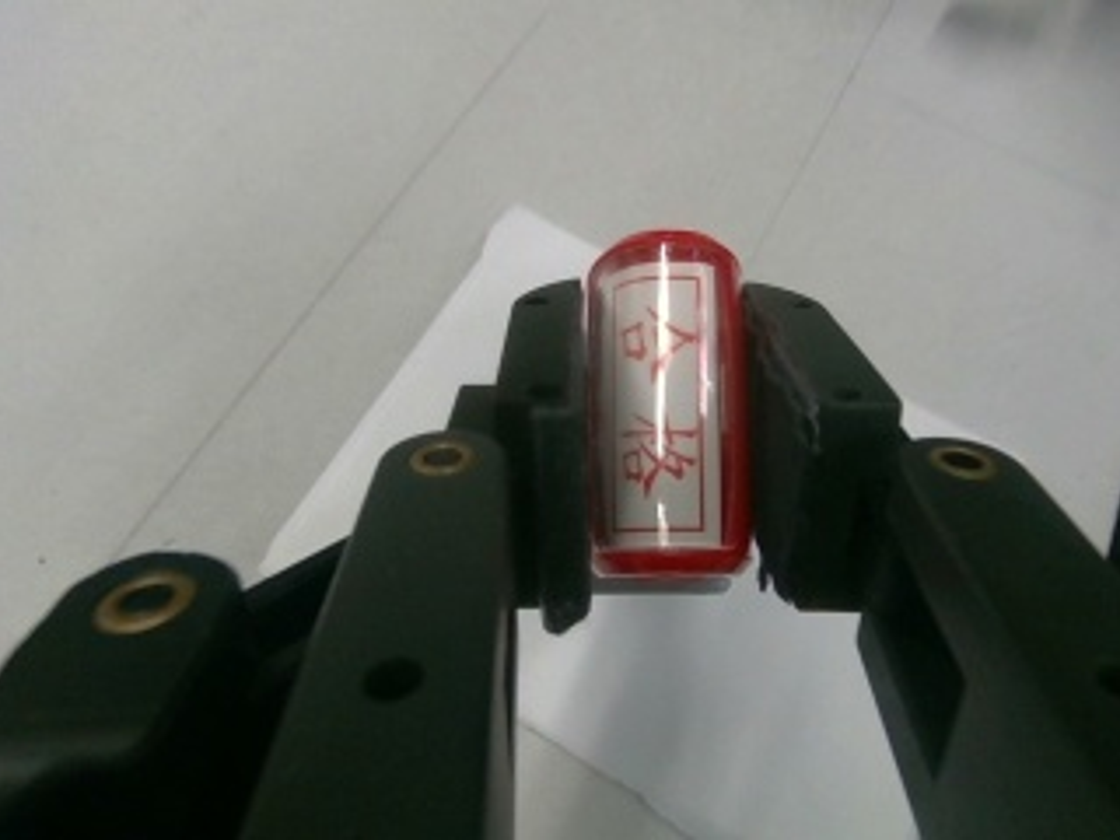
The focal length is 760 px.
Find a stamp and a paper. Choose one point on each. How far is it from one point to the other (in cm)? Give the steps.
Stamp: at (666, 418), depth ~ 10.2 cm
Paper: at (663, 719), depth ~ 16.0 cm
Difference in the image plane ~ 6.3 cm
Depth difference = 16.0 - 10.2 = 5.8 cm
Distance = sqrt(difference in the image plane**2 + depth difference**2) = sqrt(6.3**2 + 5.8**2) = 8.6 cm
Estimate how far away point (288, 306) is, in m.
0.191
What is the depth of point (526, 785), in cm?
15.4
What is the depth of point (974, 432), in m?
0.190
